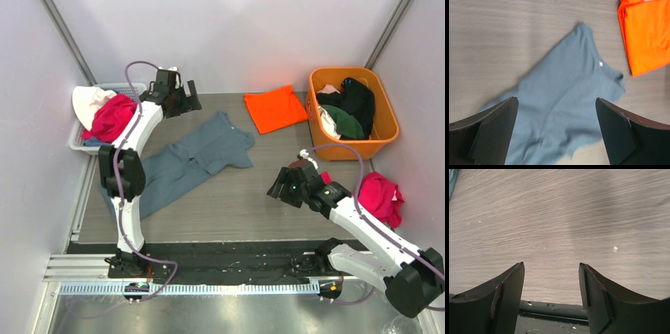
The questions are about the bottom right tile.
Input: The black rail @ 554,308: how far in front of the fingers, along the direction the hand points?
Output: Still 1 inch.
